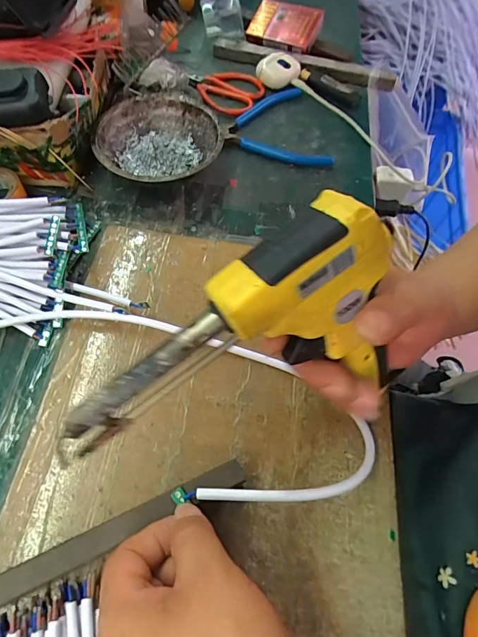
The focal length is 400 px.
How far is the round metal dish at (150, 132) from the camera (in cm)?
41.0
